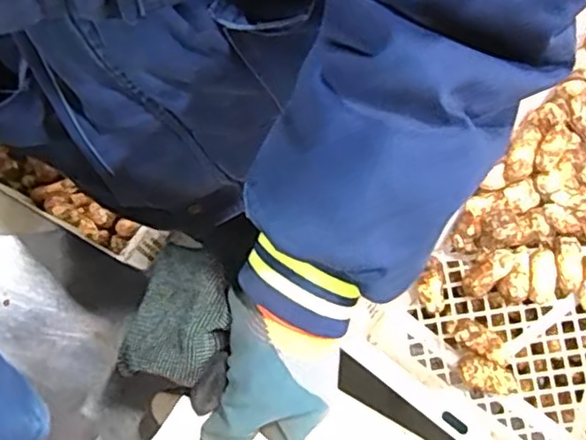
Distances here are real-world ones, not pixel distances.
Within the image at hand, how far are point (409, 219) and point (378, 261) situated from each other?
0.024 m

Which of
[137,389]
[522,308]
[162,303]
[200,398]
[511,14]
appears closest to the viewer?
[511,14]

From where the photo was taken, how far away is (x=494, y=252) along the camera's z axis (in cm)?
50.6

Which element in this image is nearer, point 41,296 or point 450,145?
point 450,145

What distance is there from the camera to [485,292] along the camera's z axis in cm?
51.2

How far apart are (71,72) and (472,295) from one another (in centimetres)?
35.7

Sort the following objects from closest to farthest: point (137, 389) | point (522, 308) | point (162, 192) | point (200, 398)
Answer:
point (200, 398) < point (137, 389) < point (162, 192) < point (522, 308)

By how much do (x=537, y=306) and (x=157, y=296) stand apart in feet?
1.084

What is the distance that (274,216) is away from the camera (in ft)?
0.965

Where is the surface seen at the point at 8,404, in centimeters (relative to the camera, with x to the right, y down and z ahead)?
(-12.4, 8.1, 28.4)

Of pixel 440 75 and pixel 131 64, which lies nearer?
pixel 440 75

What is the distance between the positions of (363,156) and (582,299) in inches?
13.08

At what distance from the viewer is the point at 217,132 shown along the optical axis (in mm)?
431

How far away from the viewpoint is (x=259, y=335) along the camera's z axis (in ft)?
1.031

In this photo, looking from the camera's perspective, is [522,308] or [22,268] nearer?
[22,268]

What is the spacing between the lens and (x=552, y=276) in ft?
1.675

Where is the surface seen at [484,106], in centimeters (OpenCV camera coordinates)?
(8.9, -5.3, 27.9)

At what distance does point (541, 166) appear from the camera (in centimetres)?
53.1

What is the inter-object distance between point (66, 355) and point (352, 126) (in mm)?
271

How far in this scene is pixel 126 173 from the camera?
441 millimetres

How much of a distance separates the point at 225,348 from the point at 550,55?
0.224m

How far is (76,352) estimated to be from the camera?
436 mm

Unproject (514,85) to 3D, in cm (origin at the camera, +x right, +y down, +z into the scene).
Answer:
(10.3, -6.3, 27.9)
